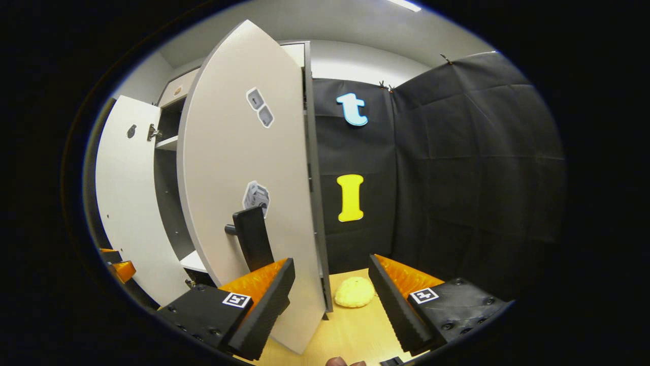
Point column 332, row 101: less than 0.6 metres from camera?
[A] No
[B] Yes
A
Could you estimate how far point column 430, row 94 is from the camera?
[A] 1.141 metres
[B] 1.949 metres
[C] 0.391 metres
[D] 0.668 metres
D
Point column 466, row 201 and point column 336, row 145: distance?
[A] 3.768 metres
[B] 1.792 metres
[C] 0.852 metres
C
